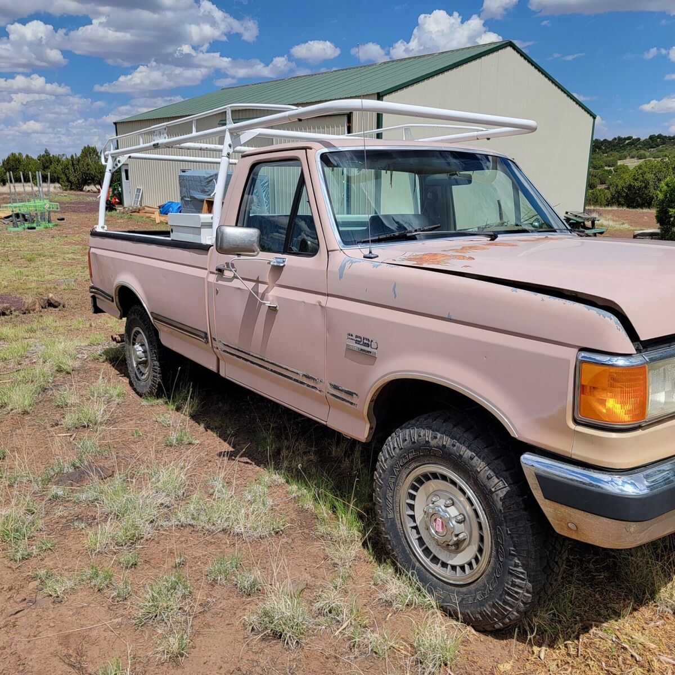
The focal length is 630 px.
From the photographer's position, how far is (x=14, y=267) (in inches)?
532

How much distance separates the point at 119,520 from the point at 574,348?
9.18 feet

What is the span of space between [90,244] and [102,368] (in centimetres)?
133

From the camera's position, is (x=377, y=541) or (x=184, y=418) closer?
(x=377, y=541)

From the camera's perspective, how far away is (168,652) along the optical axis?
266 centimetres

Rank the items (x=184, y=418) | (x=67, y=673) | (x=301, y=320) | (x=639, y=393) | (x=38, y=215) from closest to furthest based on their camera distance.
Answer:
(x=639, y=393)
(x=67, y=673)
(x=301, y=320)
(x=184, y=418)
(x=38, y=215)

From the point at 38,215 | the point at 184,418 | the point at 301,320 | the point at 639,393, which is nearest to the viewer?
the point at 639,393

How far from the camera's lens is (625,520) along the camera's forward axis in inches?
86.4

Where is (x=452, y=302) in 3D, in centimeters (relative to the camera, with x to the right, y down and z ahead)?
(49, -15, 265)

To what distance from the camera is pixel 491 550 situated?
263 centimetres

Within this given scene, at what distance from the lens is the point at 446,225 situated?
3.76m

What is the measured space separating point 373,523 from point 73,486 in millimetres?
2041

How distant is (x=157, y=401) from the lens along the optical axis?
569cm

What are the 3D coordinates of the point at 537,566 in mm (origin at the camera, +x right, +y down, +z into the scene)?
(810, 928, 2535)

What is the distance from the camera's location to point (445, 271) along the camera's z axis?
109 inches

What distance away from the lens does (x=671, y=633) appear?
9.17ft

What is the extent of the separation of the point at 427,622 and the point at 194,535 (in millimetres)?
1480

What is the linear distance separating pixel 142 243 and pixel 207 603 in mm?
3333

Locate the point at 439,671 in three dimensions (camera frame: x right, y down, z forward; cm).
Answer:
(42, 138, 257)

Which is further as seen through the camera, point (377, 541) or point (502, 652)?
point (377, 541)

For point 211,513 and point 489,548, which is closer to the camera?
point 489,548

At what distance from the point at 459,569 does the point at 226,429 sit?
2.73 m

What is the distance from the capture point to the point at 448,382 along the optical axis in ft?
8.66
